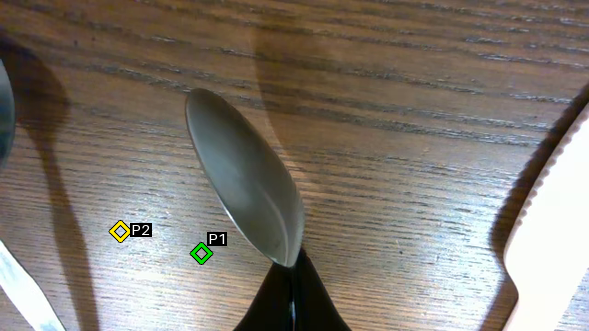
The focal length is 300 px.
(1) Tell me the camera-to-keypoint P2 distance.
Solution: The camera is 3.7 inches from keypoint P2.
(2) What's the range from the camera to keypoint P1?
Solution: About 3.8 inches from the camera.
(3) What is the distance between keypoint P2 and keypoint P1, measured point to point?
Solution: Roughly 1.0 inches.
